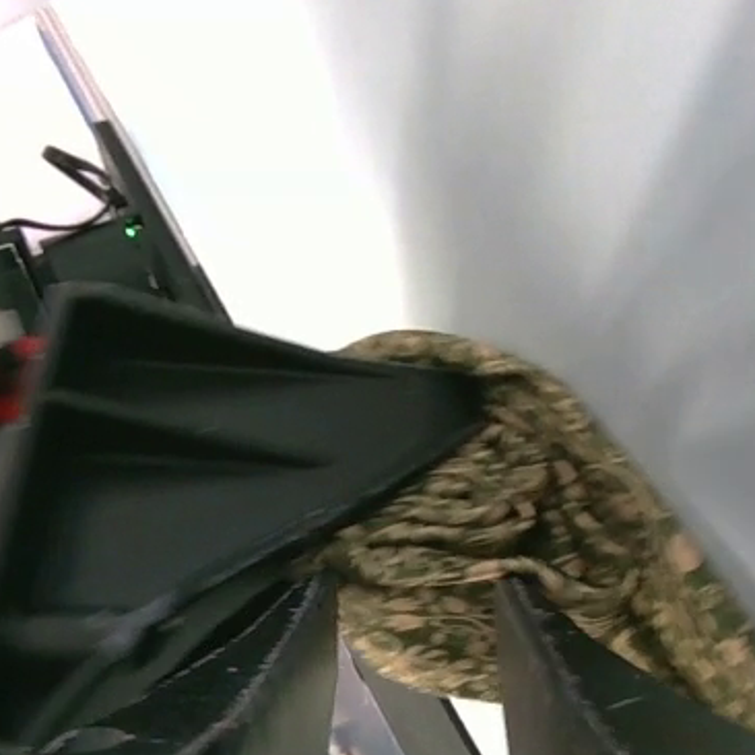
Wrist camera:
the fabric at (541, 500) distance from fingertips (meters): 0.028
